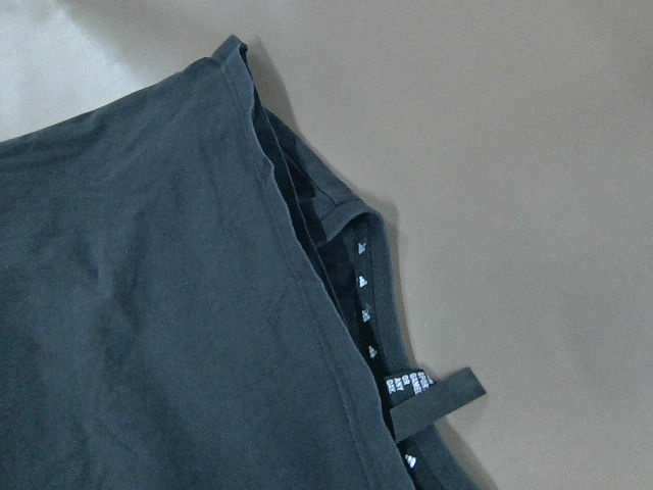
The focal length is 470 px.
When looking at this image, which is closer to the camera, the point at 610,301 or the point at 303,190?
the point at 610,301

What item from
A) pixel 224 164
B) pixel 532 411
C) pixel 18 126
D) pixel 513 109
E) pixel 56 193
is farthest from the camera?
pixel 18 126

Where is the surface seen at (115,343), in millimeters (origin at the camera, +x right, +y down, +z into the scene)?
(-134, 63, 299)

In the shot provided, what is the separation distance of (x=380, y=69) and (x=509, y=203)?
12.9 cm

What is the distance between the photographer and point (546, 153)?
272 millimetres

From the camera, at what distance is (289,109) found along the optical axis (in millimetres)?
336

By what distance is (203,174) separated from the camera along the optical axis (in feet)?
1.054

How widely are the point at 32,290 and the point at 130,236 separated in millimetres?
78

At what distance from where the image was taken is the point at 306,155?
30.9cm

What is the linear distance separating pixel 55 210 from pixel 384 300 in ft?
0.800

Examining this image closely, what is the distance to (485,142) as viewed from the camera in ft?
0.934

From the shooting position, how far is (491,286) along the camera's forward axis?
25.9 centimetres

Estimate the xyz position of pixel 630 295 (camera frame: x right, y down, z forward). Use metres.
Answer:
(0.153, 0.026, 0.238)

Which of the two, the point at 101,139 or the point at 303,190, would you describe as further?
the point at 101,139

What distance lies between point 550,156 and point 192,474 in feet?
0.891

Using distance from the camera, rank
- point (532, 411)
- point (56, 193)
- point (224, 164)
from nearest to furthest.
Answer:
point (532, 411) < point (224, 164) < point (56, 193)

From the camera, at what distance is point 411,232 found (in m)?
0.282

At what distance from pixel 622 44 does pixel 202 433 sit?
0.334 m

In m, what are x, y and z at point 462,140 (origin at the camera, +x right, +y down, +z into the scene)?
(0.083, -0.063, 0.290)

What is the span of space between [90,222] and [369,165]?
19.8cm

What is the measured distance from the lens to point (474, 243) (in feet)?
0.882

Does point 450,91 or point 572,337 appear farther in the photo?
point 450,91

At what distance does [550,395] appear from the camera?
0.772 feet
